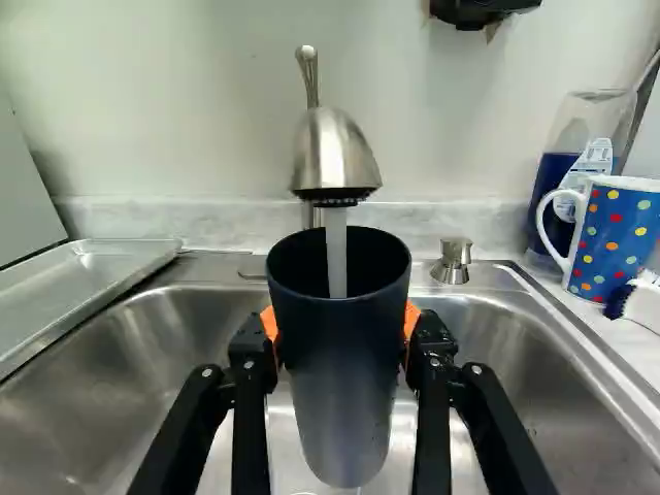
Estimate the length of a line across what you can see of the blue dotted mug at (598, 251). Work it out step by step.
Actual size ≈ 15.3 cm
Edges: (598, 175), (598, 302)
Apparent size = 302 - 175 = 127 px
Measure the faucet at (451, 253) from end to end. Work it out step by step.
Actual size ≈ 6.5 cm
Edges: (448, 284), (454, 237)
Apparent size = √((454 - 448)² + (284 - 237)²) = 47 px
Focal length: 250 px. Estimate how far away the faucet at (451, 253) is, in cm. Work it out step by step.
Distance = focal length · actual size / apparent size = 250 · 6.5 / 47 = 34.6 cm
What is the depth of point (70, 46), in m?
0.368
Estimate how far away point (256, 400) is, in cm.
10.7
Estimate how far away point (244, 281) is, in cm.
37.0
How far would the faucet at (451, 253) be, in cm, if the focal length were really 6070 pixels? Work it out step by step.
Distance = focal length · actual size / apparent size = 6070 · 6.5 / 47 = 839.5 cm
